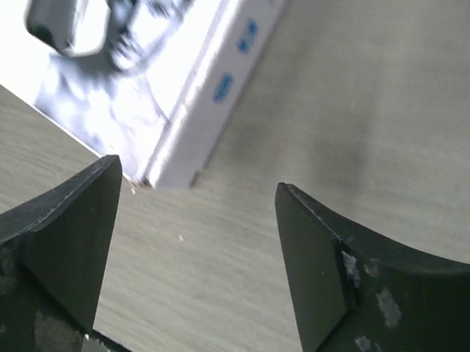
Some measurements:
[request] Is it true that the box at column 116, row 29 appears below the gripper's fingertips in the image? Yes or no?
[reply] no
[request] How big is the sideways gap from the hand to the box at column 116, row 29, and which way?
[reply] 0.041 meters to the left
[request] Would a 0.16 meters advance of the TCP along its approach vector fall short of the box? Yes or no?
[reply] no
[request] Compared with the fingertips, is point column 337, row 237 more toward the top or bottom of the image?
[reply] bottom
